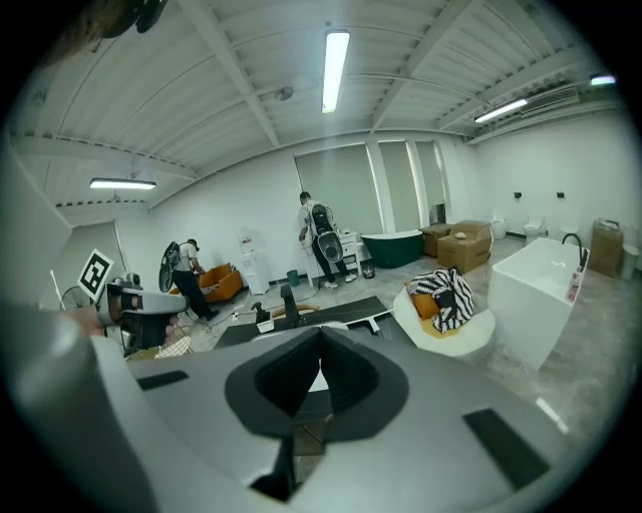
Q1. Next: the point at [260, 126] or the point at [259, 196], which is closer to the camera? Use a full sentence.
A1. Comparing the point at [260, 126] and the point at [259, 196], the smaller distance from the camera belongs to the point at [260, 126].

Q2. Quick one: depth of the point at [272, 245]? Round it. Use a full sentence.
A2. The z-distance from the camera to the point at [272, 245] is 2.9 metres.

Q3. Which is closest to the camera between the point at [338, 133] and the point at [372, 216]? Use a full sentence.
A3. The nearer to the camera, of the point at [338, 133] and the point at [372, 216], is the point at [338, 133].

Q4. Could you estimate how far the point at [344, 283] is from the camera? Round it. Use a full sentence.
A4. Seen from the camera, the point at [344, 283] lies at a depth of 2.5 metres.

Q5. Work out how far the point at [335, 184] is from the camera's viewpoint. Round it. Use a full sentence.
A5. The photo places the point at [335, 184] at a depth of 2.8 metres.

